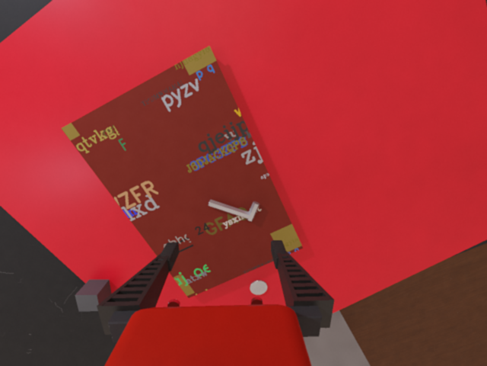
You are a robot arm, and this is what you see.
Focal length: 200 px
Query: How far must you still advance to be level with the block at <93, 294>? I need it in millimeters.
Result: 41 mm
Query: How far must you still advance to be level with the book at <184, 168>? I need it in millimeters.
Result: 54 mm
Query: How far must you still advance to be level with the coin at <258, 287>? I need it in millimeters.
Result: 63 mm
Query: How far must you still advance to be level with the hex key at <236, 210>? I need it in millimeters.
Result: 49 mm
